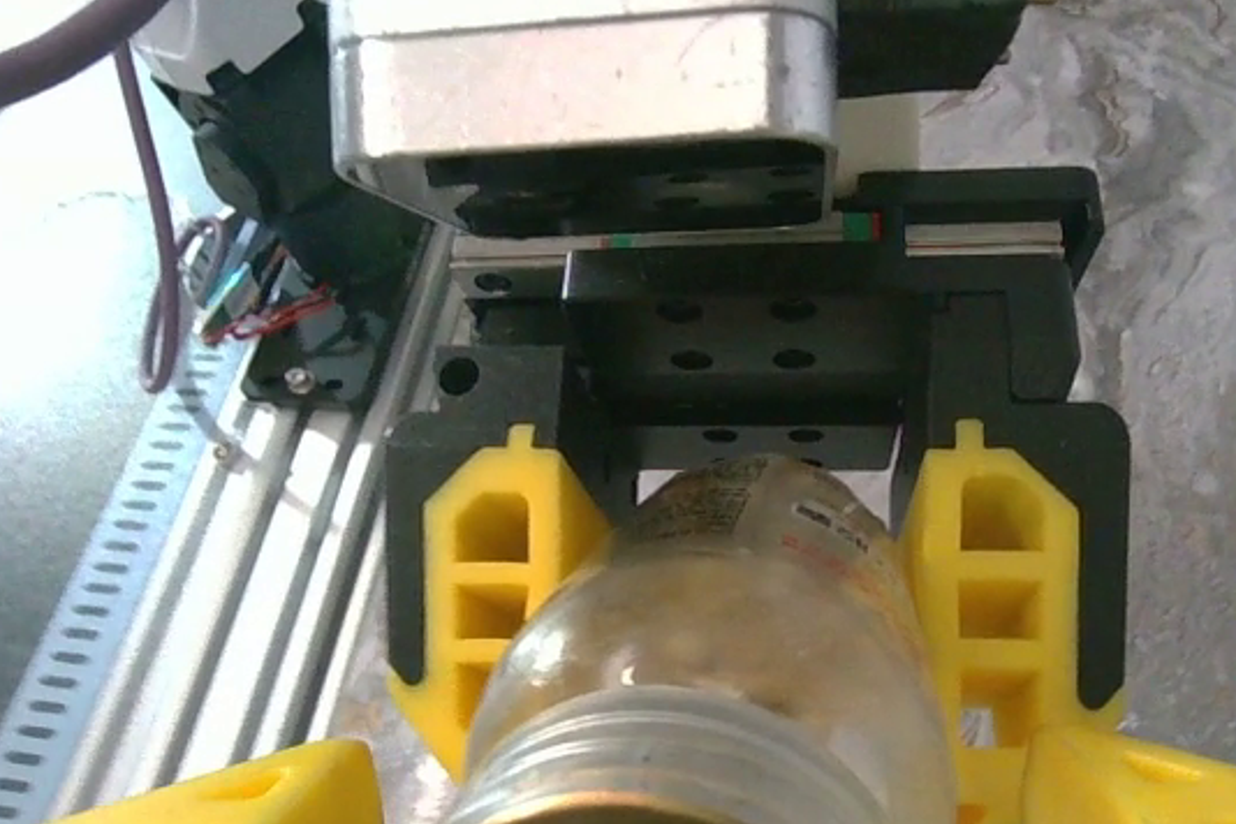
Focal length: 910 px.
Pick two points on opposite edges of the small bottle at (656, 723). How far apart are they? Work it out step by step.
Actual span: about 4.8 cm
Opposite edges: (473, 723), (943, 723)
Span in pixels = 943 - 473 = 470 px
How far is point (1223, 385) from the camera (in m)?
0.419
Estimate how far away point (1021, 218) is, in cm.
12.9
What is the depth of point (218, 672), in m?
0.397
